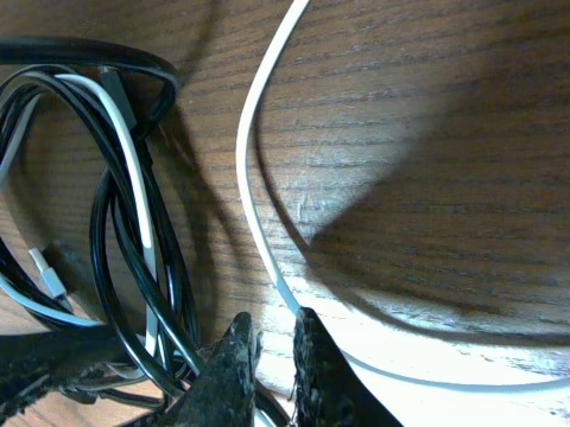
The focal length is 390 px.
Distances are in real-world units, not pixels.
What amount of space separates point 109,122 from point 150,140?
0.015m

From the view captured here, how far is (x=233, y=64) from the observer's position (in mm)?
102

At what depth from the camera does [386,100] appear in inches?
3.44

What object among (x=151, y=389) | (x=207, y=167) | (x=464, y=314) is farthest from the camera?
(x=151, y=389)

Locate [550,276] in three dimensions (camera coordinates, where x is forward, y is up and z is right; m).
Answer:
(0.083, -0.013, 0.055)

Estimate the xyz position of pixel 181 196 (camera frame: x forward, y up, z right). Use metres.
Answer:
(0.124, 0.006, -0.034)

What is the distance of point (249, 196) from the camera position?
0.110 m

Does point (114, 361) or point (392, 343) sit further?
point (114, 361)

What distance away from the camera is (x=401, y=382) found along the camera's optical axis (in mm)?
105

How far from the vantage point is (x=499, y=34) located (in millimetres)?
75

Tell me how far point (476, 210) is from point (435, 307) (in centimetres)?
2.6

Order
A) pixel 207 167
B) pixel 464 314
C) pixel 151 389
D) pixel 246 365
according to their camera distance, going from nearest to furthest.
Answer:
pixel 246 365 → pixel 464 314 → pixel 207 167 → pixel 151 389

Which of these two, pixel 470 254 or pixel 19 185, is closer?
pixel 470 254

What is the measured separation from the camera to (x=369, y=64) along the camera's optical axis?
3.42 inches

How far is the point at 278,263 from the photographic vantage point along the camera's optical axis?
0.114 m

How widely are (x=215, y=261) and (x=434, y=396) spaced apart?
73mm

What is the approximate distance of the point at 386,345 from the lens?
0.105m

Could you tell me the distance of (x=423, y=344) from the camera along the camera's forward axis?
0.327ft

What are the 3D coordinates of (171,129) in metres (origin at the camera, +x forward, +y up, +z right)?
(0.118, 0.026, -0.035)

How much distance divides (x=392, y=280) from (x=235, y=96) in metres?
0.064

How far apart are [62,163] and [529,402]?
16.8 cm

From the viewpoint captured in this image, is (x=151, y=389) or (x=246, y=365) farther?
(x=151, y=389)
